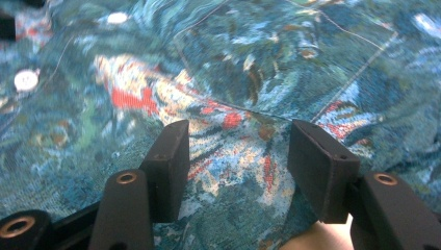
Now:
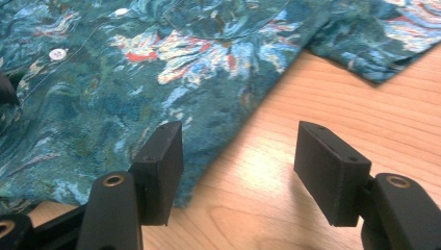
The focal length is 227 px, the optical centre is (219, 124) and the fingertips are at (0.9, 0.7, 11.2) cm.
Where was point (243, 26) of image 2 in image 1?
[290, 96]
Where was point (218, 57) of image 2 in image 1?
[251, 157]
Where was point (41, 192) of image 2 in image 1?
out of view
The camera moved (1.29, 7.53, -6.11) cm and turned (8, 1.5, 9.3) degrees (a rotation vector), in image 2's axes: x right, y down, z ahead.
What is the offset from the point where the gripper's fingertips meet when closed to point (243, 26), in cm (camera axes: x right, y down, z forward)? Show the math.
Same point in image 1: (290, 96)
Lens distortion: small
Without the rotation = (290, 96) rotated by (-8, -1.5, -9.3) degrees = (280, 117)
Disparity in y = 117 − 26 = 91 px
Pixels from centre = 117 − 124 = -7 px
Depth = (focal length × move down − pixels from centre × move ahead) ÷ disparity = (227 × 7.53 − (-7) × (-6.11)) ÷ 91 = (1709.31 − 42.77) ÷ 91 = 1666.54 ÷ 91 = 18.3 cm
Right of the camera = (x − centre x) × depth ÷ focal length = (243 − 219) × 18.3 ÷ 227 = 1.9 cm
Down from the camera = (y − centre y) × depth ÷ focal length = (26 − 124) × 18.3 ÷ 227 = -7.9 cm
Offset = (right, down, depth) − fingertips = (1.9, -7.9, 18.3) − (0.9, 0.7, 11.2) = (1.0, -8.6, 7.1) cm
Would closing now pinch that exact spot? no
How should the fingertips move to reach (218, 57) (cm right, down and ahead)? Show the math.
Same point in image 1: (251, 157)
Lens distortion: small
Without the rotation = (251, 157) rotated by (-8, -1.5, -9.3) degrees = (253, 185)
Disparity in y = 185 − 57 = 128 px
Pixels from centre = 185 − 124 = 61 px
Depth = (focal length × move down − pixels from centre × move ahead) ÷ disparity = (227 × 7.53 − 61 × (-6.11)) ÷ 128 = (1709.31 − (-372.71)) ÷ 128 = 2082.02 ÷ 128 = 16.3 cm
Right of the camera = (x − centre x) × depth ÷ focal length = (218 − 219) × 16.3 ÷ 227 = -0.1 cm
Down from the camera = (y − centre y) × depth ÷ focal length = (57 − 124) × 16.3 ÷ 227 = -4.8 cm
Offset = (right, down, depth) − fingertips = (-0.1, -4.8, 16.3) − (0.9, 0.7, 11.2) = (-1.0, -5.5, 5.1) cm
Would closing now pinch that exact spot? no
